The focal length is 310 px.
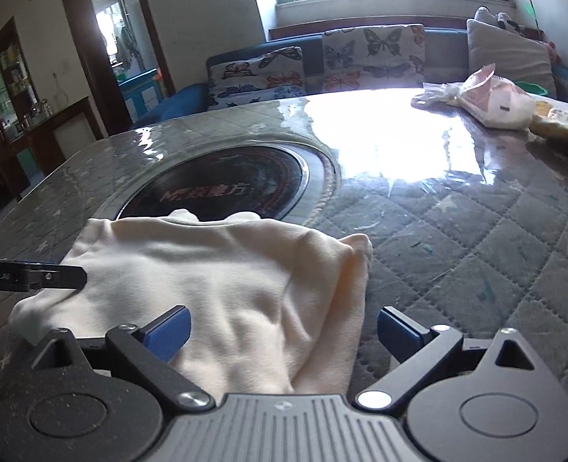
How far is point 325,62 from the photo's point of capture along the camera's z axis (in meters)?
1.600

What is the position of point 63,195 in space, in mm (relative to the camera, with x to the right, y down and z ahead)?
(-407, -67, 463)

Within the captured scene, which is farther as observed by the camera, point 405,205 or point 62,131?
point 62,131

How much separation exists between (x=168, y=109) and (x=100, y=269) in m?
1.499

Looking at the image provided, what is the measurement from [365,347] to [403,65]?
1758mm

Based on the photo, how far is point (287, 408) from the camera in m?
0.053

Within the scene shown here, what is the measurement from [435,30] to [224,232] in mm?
1900

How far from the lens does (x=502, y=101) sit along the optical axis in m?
0.296

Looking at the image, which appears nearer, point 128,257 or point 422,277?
point 422,277

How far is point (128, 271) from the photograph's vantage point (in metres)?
0.212

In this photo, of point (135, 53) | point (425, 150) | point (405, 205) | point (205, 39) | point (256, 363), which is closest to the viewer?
point (256, 363)

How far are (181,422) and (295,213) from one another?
0.229 m

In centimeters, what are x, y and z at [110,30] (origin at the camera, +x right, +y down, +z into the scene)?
(-230.2, -267.5, 296.3)

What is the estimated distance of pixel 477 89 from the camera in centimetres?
32.8

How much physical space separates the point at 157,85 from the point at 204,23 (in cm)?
186.9

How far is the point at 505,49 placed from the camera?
1.207 m

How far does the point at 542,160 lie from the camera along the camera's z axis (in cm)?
25.2

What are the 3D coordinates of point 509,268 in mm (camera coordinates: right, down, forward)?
(151, 24, 166)

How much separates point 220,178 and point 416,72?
63.46 inches

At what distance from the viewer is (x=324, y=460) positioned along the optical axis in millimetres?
38

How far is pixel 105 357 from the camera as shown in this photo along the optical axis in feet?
0.237

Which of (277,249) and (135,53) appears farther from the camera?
(135,53)

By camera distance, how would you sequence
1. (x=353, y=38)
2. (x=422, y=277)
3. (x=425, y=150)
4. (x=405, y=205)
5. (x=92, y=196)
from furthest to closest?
(x=353, y=38) → (x=92, y=196) → (x=425, y=150) → (x=405, y=205) → (x=422, y=277)
